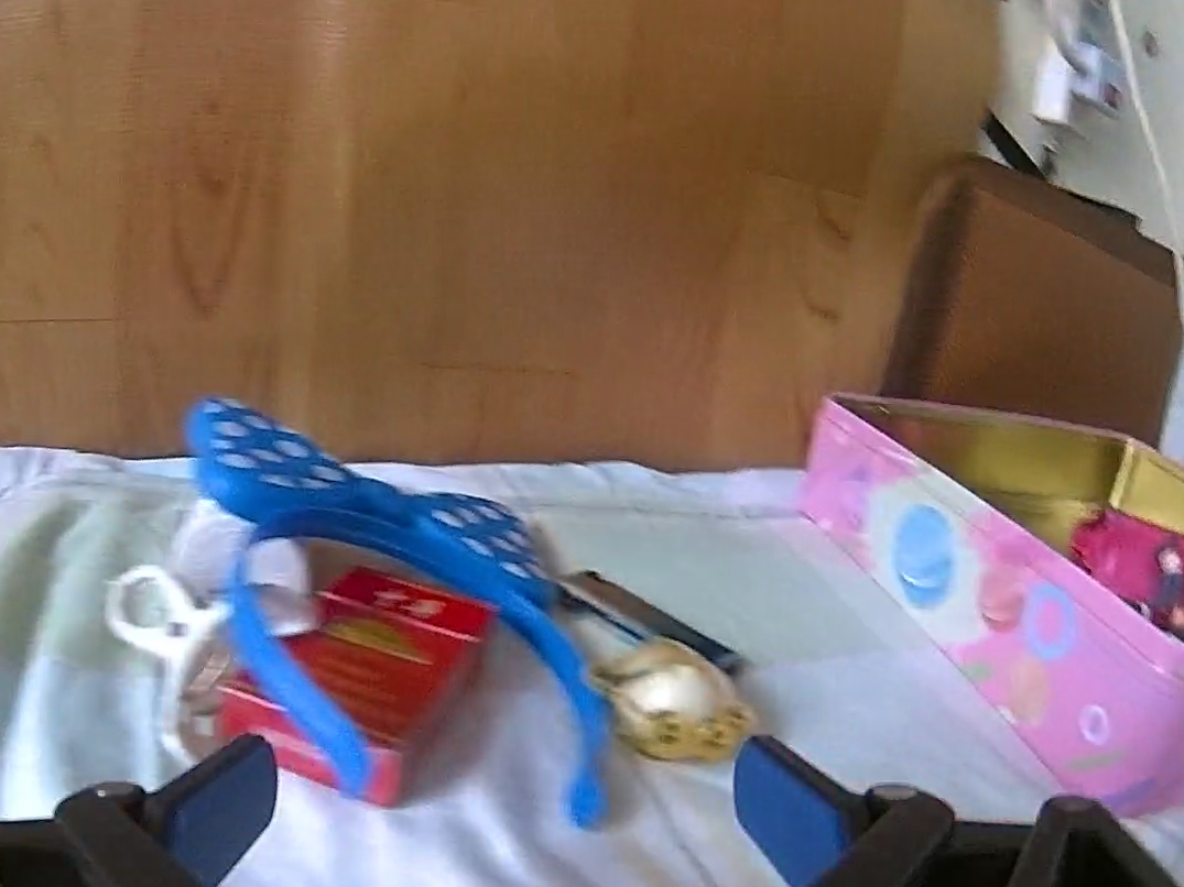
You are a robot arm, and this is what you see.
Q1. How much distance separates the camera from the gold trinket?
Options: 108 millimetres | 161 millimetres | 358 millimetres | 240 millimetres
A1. 240 millimetres

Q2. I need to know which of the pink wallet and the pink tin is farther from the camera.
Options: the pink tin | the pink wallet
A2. the pink wallet

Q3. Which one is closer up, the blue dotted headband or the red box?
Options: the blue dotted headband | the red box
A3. the red box

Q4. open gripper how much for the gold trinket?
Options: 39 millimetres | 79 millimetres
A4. 39 millimetres

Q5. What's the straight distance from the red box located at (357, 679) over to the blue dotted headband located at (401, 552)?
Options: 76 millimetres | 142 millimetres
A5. 76 millimetres

